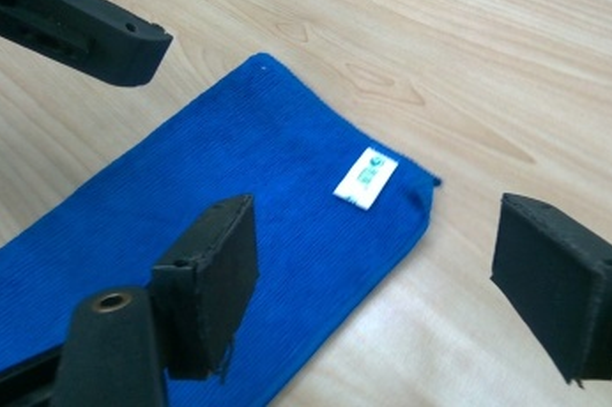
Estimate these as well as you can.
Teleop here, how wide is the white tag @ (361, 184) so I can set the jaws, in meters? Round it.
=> 0.02 m
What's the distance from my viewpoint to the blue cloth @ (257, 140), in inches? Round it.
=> 9 in
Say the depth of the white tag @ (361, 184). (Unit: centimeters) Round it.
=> 20 cm
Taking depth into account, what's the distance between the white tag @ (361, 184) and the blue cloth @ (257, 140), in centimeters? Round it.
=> 7 cm
